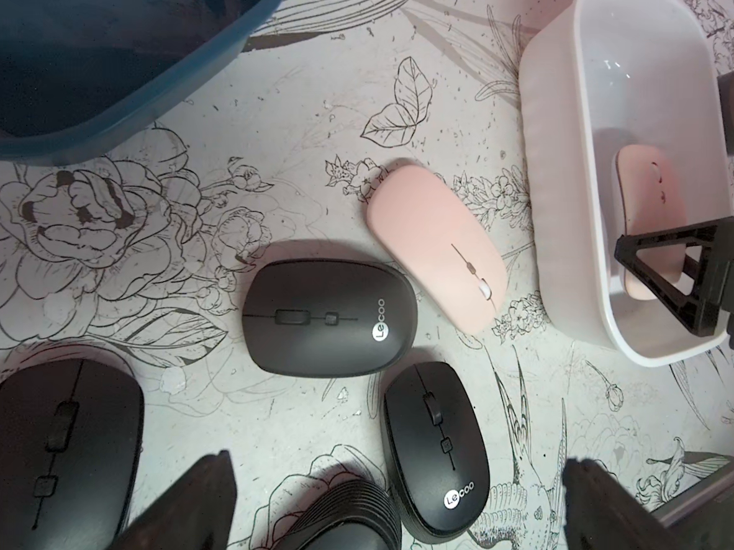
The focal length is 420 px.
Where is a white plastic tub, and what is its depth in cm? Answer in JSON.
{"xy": [616, 69], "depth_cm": 36.0}
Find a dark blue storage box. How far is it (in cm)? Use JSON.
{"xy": [33, 10], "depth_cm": 18.7}
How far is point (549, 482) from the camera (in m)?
0.306
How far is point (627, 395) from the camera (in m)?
0.353
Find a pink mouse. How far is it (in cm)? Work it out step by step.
Location: (430, 232)
Edge pixels: (383, 180), (500, 310)
Apparent size = √((500 − 383)² + (310 − 180)²) = 175 px
Physical size ≈ 11.0 cm
Distance from the camera = focal length × physical size ÷ apparent size = 420 × 11.0 ÷ 175 = 26.4 cm
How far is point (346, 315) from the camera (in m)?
0.214
